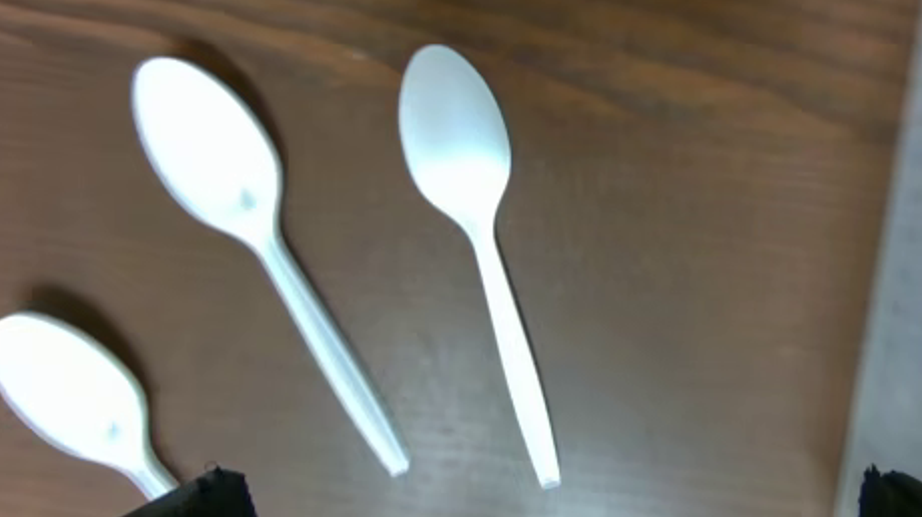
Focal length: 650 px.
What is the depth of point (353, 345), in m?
0.244
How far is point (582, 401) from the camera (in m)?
0.251
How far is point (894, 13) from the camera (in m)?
0.232
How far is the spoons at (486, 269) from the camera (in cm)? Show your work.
Real span ≈ 17.0 cm
Edges: (430, 45), (541, 486)
Apparent span = sqrt((541 - 430)^2 + (486 - 45)^2) = 455 px
Distance = focal length * real span / apparent span = 650 * 17.0 / 455 = 24.3 cm
